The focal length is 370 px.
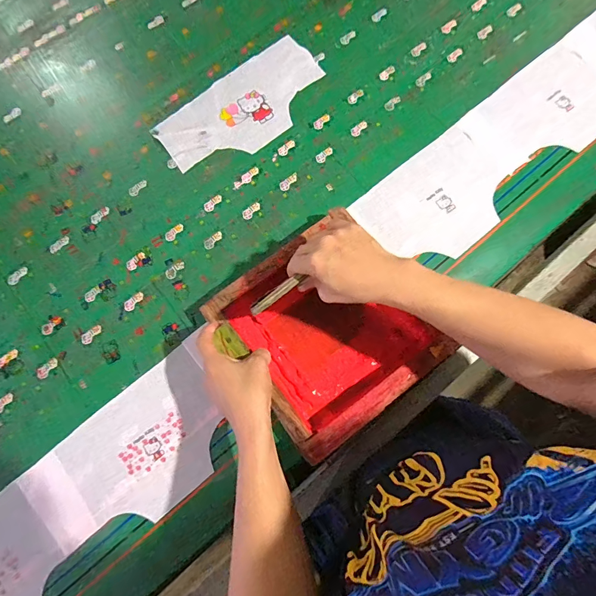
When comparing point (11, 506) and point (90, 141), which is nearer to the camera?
point (11, 506)

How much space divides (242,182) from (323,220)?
0.16m

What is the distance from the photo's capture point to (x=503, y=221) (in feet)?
1.93

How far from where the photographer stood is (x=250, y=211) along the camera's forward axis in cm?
59.1

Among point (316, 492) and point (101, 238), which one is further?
point (101, 238)

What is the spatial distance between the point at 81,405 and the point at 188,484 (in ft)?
0.63

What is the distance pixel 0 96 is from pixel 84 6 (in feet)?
0.75

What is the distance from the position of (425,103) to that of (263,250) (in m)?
0.37

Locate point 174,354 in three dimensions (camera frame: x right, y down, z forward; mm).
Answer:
(-180, 82, 541)

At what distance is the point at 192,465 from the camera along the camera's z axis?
0.51 metres

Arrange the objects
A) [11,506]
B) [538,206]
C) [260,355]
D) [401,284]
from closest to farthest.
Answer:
[401,284] → [260,355] → [11,506] → [538,206]

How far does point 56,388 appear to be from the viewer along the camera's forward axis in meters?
0.54

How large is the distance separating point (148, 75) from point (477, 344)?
68.1 cm

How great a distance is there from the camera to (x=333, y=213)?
54.2 cm

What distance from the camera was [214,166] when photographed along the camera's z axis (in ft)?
1.99

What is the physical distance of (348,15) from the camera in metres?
0.67

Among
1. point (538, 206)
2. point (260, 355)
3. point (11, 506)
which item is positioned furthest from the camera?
point (538, 206)

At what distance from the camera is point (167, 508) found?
0.50 meters

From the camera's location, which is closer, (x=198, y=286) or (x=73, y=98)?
(x=198, y=286)

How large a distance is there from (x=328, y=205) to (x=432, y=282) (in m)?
0.25

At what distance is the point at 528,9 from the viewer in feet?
2.17

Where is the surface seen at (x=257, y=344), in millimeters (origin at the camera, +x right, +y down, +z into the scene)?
(-59, 67, 538)

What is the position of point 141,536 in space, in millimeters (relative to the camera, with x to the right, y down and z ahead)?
(-207, 315, 492)
